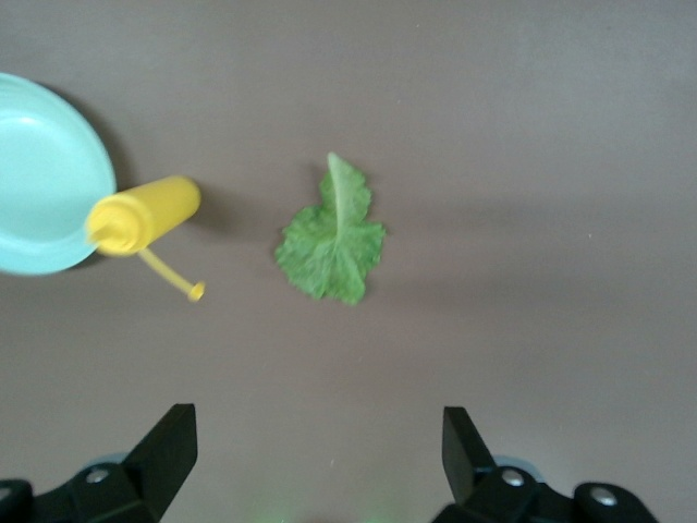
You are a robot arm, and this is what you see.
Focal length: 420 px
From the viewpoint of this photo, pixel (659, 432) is 23.6in away.
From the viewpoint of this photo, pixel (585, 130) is 18.0in away.
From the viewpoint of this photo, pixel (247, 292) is 19.6in away.
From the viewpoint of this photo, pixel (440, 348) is 21.1in away.
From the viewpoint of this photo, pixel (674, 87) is 17.7in away.
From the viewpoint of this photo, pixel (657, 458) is 24.2in away.
